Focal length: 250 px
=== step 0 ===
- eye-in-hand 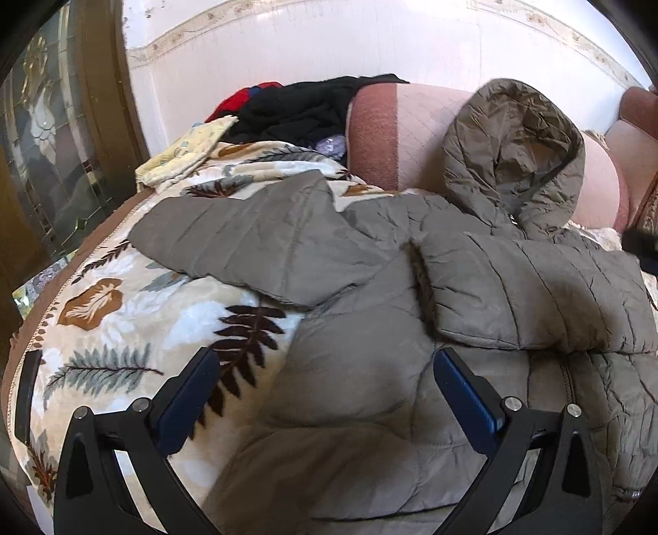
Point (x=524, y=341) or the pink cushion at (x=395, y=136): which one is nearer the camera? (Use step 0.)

point (x=524, y=341)

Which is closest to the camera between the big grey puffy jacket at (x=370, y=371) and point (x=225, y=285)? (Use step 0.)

the big grey puffy jacket at (x=370, y=371)

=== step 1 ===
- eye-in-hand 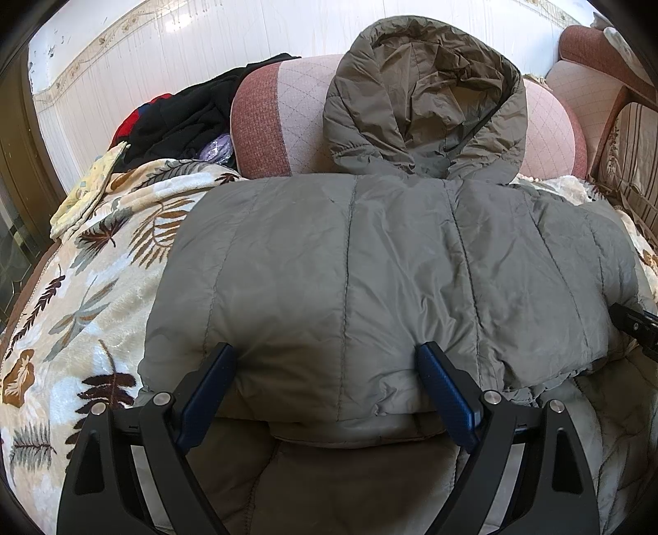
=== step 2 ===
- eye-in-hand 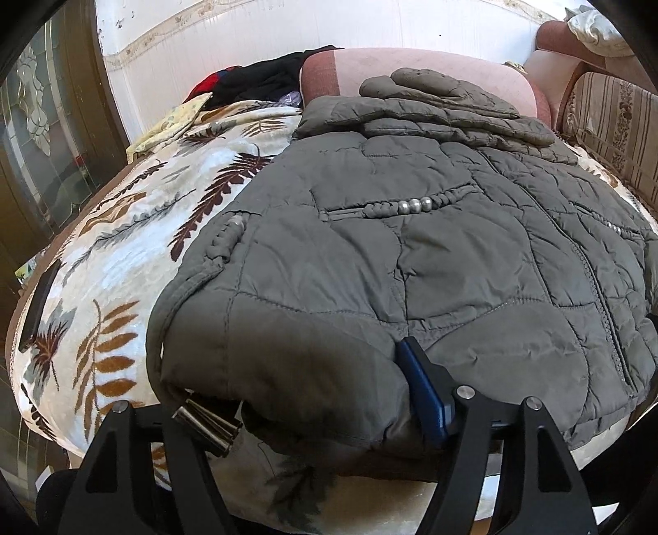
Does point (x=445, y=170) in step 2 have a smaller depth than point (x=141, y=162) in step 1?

yep

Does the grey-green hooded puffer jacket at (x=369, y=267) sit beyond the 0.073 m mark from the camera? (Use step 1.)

yep

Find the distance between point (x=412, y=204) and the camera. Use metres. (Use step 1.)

0.149 m

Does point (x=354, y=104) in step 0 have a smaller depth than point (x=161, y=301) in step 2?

nope

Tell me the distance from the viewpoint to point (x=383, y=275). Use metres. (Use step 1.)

0.118 m

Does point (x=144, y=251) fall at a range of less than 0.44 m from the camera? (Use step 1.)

yep

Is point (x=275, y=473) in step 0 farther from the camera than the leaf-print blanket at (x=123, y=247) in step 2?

nope

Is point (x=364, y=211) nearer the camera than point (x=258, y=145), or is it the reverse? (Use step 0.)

point (x=364, y=211)

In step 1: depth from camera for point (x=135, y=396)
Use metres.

0.138 m

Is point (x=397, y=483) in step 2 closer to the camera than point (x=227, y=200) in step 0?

yep

